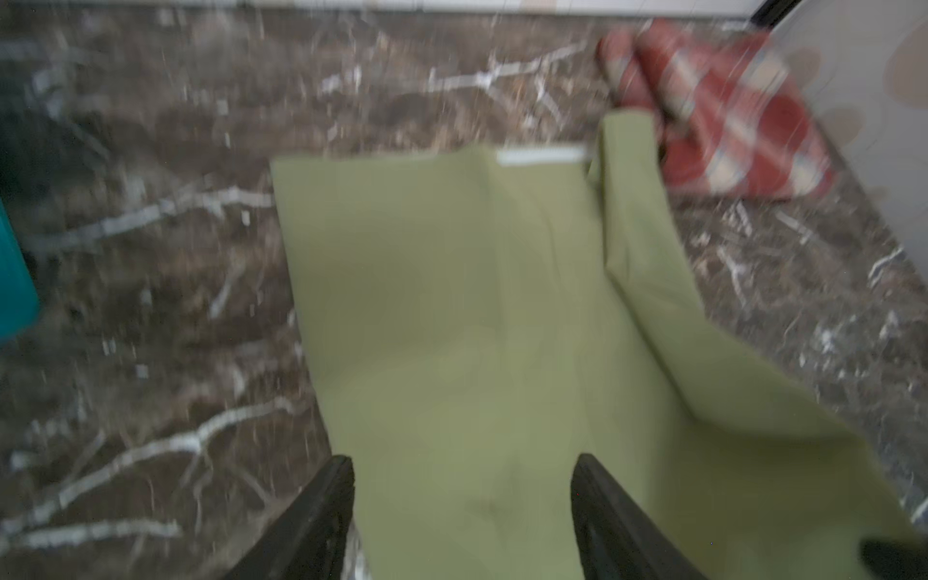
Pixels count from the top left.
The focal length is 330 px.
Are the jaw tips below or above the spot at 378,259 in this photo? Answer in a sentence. In the photo, the jaw tips are below the spot at 378,259.
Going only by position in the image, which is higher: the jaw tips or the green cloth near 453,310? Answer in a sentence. In the image, the green cloth near 453,310 appears higher than the jaw tips.
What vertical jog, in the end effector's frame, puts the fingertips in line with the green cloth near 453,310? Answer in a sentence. Go 0.049 meters down.
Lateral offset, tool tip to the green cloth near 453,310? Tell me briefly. 0.003 meters to the left, more or less.
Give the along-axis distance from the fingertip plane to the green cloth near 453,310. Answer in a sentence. That'd be 0.176 meters.
